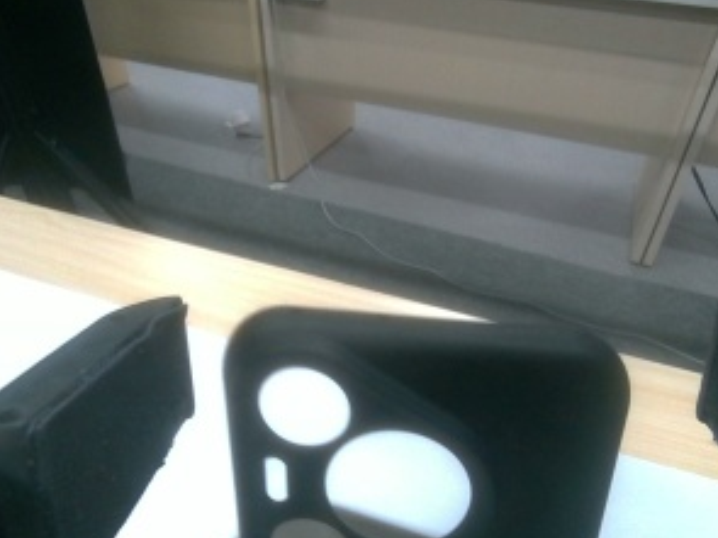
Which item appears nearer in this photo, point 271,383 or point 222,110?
point 271,383

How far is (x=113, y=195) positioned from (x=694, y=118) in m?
1.510

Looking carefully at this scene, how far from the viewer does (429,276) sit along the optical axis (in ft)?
4.800

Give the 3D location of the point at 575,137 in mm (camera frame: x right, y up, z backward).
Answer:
(594, 360, -1417)

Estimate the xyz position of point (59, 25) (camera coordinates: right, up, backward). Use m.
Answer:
(-0.662, 0.540, -1.225)

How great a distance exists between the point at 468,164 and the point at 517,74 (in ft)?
2.115

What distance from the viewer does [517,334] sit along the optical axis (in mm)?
95

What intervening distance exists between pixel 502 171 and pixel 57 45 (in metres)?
1.415

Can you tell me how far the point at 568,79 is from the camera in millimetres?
1323

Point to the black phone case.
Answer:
[427,449]

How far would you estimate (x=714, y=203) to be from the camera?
1724 millimetres

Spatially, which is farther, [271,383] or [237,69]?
[237,69]

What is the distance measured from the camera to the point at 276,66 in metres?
1.611

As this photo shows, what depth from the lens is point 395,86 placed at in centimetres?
151.5

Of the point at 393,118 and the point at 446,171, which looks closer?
the point at 446,171

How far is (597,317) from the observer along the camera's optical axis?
132.6cm

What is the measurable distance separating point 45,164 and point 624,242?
1651mm

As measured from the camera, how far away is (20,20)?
124.4 centimetres
